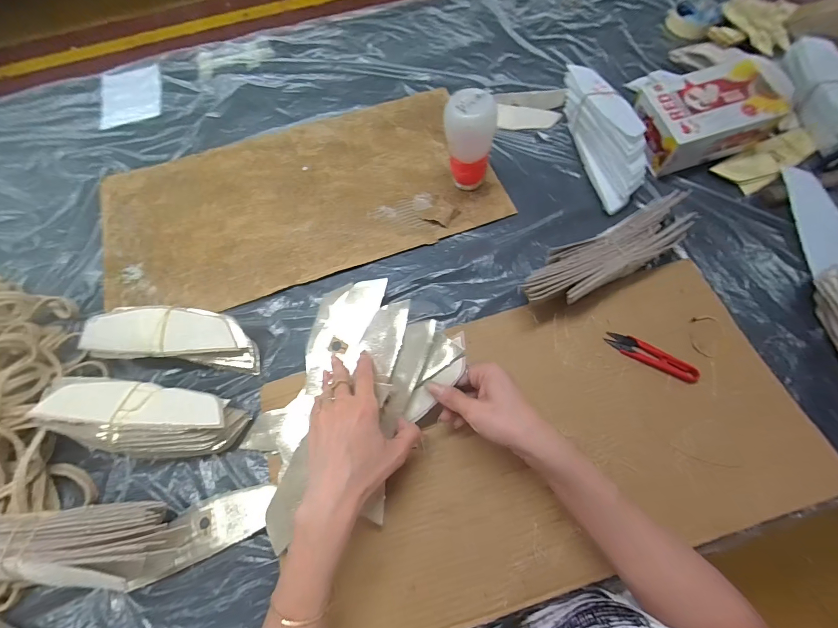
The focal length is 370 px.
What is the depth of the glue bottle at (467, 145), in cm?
50.5
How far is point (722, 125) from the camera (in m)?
0.51
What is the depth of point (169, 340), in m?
0.42
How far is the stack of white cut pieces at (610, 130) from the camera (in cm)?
54.2
